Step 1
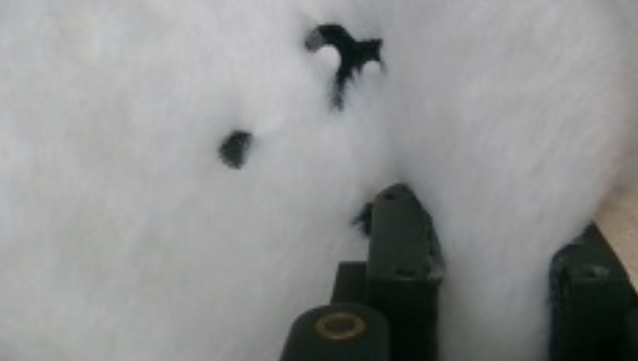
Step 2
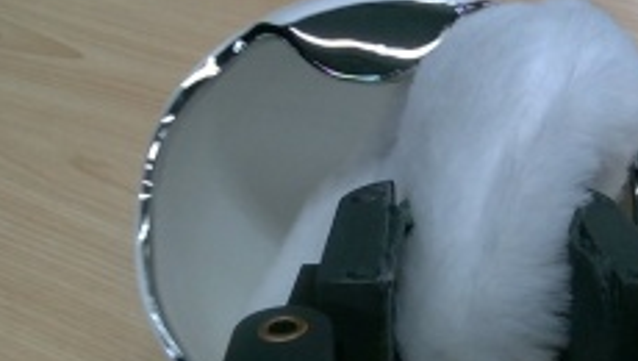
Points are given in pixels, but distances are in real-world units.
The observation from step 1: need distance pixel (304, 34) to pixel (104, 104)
3.8 cm
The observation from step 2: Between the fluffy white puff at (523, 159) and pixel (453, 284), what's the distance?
2.0 cm
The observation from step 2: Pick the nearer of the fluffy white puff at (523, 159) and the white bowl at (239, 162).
the fluffy white puff
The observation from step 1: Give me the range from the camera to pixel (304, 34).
11.4 cm
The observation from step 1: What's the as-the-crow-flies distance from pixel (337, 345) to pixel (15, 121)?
8.0 cm
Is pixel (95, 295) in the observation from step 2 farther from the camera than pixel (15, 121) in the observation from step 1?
yes
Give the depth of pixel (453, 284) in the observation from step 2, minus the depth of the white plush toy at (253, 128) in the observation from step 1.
-3.4 cm
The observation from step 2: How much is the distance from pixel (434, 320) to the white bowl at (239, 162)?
10.0 cm
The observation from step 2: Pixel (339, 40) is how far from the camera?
13.5 cm
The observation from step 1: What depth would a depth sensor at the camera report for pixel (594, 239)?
7.8 cm
